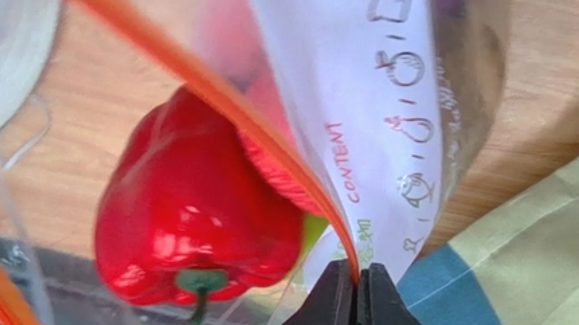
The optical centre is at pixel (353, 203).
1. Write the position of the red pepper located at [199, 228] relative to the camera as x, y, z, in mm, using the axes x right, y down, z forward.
(-56, 9, 209)
